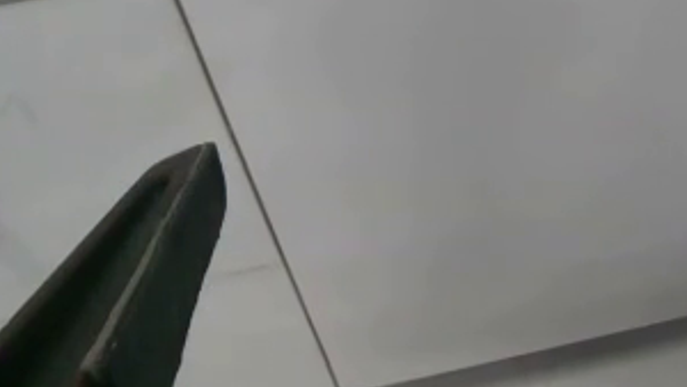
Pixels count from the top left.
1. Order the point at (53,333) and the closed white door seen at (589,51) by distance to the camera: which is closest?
The point at (53,333)
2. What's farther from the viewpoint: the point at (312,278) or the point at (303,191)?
The point at (312,278)
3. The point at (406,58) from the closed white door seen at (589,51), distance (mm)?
About 97 mm
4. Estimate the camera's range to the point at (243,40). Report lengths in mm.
About 338 mm
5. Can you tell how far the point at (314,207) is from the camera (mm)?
About 438 mm
